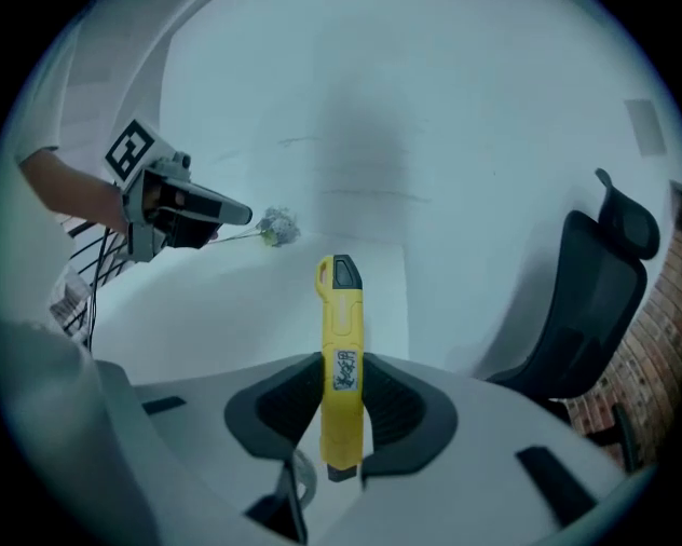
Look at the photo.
the spot at x=442, y=173 observed depth: 13.7 in
yellow utility knife (x, y): x=341, y=365
